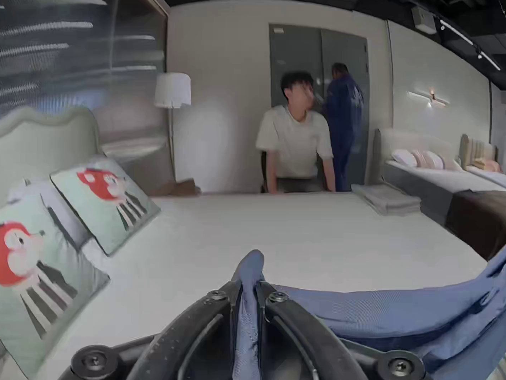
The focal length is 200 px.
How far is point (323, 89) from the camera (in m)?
2.33
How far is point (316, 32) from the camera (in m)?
2.03
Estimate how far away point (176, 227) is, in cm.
82.5
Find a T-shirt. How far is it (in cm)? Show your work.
Location: (298, 141)
Opposite edges: (294, 118), (294, 177)
Apparent span = 177 − 118 = 59 px
Actual span ≈ 39.6 cm
Distance = focal length × actual span ÷ apparent span = 200 × 39.6 ÷ 59 = 134.2 cm
